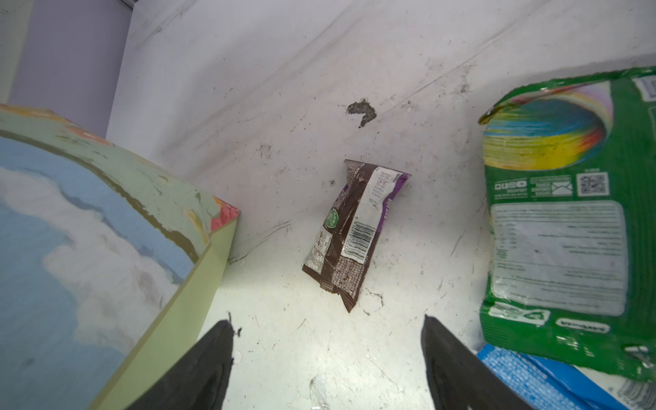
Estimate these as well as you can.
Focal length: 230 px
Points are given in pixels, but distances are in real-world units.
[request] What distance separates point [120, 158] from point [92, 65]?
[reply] A straight line from point [120, 158] to point [92, 65] would be 482 millimetres long.
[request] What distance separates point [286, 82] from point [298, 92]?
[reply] A straight line from point [286, 82] to point [298, 92] would be 24 millimetres long.
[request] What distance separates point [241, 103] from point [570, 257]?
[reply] A straight line from point [241, 103] to point [570, 257] would be 340 millimetres long.
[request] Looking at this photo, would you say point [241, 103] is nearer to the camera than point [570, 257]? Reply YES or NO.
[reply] NO
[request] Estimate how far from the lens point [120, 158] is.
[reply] The camera sees point [120, 158] at a depth of 163 millimetres.
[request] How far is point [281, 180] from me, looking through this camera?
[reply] Point [281, 180] has a depth from the camera of 261 millimetres.
